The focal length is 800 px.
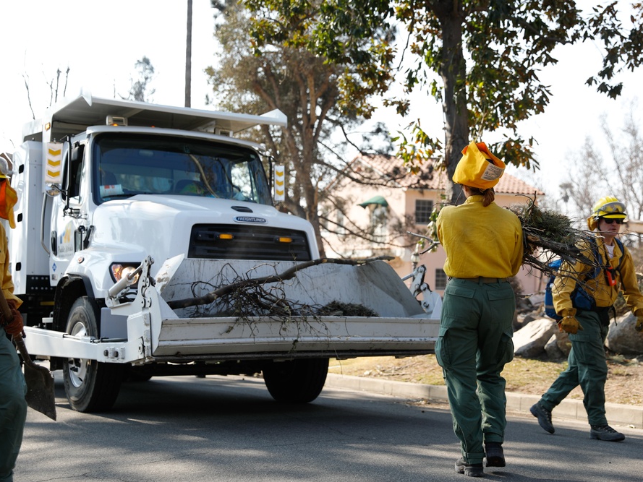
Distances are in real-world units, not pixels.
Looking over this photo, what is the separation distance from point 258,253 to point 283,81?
15606 millimetres

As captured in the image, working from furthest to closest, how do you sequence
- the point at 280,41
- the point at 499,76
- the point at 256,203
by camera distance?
the point at 280,41
the point at 499,76
the point at 256,203

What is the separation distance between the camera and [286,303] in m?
6.74

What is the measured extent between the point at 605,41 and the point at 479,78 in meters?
1.85

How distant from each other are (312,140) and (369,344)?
16.7 m

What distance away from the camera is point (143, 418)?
7317 mm

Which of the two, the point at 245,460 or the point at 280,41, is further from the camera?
the point at 280,41

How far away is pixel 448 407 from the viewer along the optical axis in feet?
28.8

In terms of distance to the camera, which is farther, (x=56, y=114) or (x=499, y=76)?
(x=499, y=76)

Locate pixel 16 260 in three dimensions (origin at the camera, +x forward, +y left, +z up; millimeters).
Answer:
(9023, 3453, -221)

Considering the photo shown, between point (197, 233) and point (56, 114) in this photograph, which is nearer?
point (197, 233)

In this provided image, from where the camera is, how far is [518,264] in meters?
5.30

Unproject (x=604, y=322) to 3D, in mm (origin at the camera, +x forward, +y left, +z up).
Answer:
(6599, -2336, -675)

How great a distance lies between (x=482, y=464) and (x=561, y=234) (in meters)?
1.81

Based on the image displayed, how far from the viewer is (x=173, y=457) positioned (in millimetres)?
5545

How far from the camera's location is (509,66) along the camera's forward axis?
11.1 meters

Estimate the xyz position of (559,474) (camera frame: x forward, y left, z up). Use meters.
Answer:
(5.13, -1.53, -1.50)

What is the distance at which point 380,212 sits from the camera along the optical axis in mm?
26630

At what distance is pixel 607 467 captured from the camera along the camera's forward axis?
5387 millimetres

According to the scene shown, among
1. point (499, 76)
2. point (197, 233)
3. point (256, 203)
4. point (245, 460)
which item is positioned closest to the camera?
point (245, 460)

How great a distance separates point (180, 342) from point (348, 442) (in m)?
1.51

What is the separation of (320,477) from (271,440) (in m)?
1.31

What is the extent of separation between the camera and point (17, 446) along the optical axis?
3.62 metres
